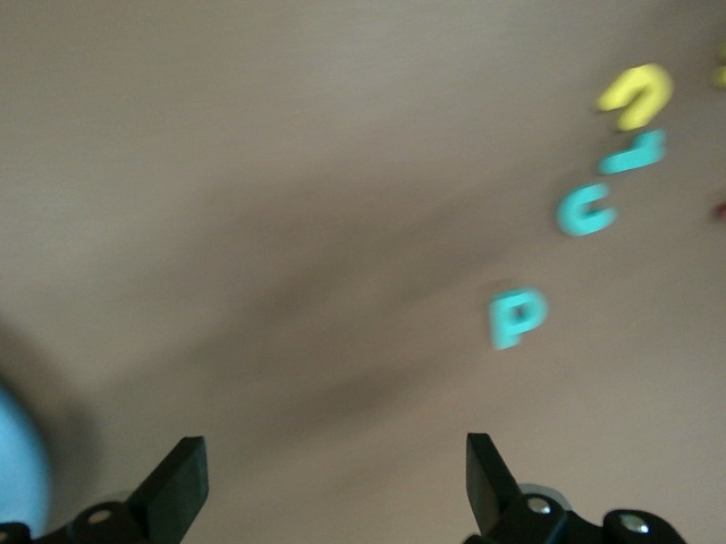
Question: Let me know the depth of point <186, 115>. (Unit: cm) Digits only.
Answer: 20.6

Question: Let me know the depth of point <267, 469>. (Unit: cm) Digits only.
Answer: 28.0

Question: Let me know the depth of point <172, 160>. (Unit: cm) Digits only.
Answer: 21.2

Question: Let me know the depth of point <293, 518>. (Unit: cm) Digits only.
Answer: 29.6

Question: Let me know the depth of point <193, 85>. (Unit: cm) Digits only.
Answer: 20.1

